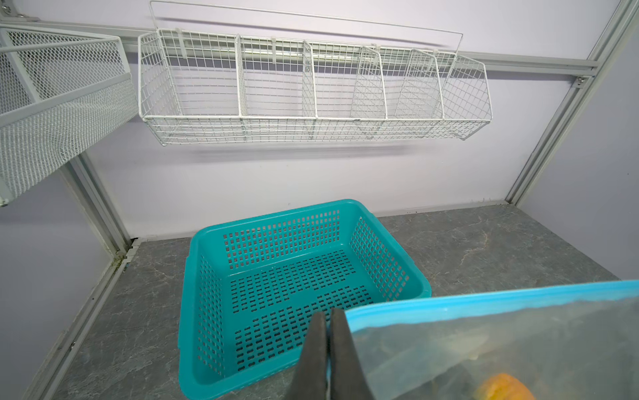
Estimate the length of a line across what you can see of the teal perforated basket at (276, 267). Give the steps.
True span ≈ 36.1 cm
Opposite edges: (179, 328), (389, 233)
Apparent span = √((389 − 179)² + (328 − 233)²) = 230 px
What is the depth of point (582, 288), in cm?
11.6
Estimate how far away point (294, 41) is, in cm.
39.0
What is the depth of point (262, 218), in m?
0.456
